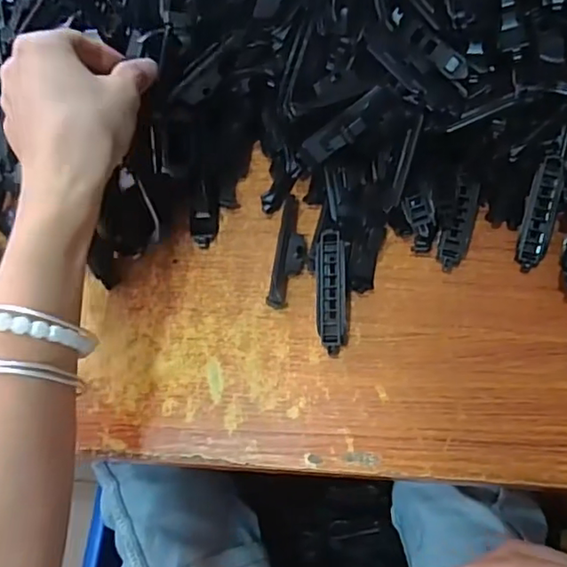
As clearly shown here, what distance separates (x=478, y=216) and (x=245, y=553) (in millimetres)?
352

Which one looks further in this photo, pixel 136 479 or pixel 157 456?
pixel 136 479

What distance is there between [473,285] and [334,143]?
13.4 cm

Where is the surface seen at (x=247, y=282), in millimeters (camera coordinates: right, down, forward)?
(-24, -1, 392)

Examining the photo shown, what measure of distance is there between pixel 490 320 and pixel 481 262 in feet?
0.14

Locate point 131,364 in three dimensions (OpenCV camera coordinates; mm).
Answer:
(-97, 53, 376)

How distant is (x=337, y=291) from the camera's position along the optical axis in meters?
0.37

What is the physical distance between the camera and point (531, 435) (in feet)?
1.10

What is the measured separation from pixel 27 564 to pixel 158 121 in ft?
0.87

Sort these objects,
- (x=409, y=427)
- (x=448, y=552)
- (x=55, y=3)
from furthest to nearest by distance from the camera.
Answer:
1. (x=448, y=552)
2. (x=55, y=3)
3. (x=409, y=427)

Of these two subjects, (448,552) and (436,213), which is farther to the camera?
(448,552)

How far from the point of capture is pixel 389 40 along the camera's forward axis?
362 mm

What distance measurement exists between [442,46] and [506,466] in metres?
0.26

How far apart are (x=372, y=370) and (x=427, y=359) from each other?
0.04m

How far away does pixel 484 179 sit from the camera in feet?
1.22

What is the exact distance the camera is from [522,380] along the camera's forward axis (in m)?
0.35

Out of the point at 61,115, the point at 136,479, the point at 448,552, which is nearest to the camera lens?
the point at 61,115

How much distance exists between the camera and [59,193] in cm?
28.4

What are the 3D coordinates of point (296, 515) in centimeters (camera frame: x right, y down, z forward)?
(1.7, 28.3, 68.9)

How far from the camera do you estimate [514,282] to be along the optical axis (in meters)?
0.38

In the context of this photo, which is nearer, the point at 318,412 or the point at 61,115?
the point at 61,115

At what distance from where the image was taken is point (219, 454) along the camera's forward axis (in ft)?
1.14

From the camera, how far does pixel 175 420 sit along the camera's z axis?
35.8cm
